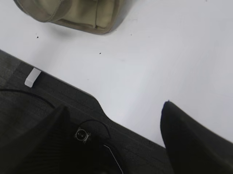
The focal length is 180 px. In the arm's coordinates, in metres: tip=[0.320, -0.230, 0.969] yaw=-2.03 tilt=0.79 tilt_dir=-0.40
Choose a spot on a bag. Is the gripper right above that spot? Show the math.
Bag: pixel (72, 15)
Where the gripper would land: (121, 144)
Gap right in the image ≈ -0.084 m
Gap up in the image ≈ 0.214 m
Image right, in the arm's axes = (cos(yaw), sin(yaw)) = (cos(-2.03), sin(-2.03)) = (-0.443, -0.896)
Image up, in the arm's axes = (-sin(yaw), cos(yaw)) = (0.896, -0.443)
Move = gap right × image right + gap up × image up = -0.084 × (-0.443, -0.896) + 0.214 × (0.896, -0.443) = (0.229, -0.020) m
Goal = tip + move = (0.320, -0.230) + (0.229, -0.020) = (0.549, -0.250) m
Length of the move = √(0.229² + (-0.020)²) = 0.230 m
Lined up (within 0.02 m)? 0.230 ≥ 0.02, so no
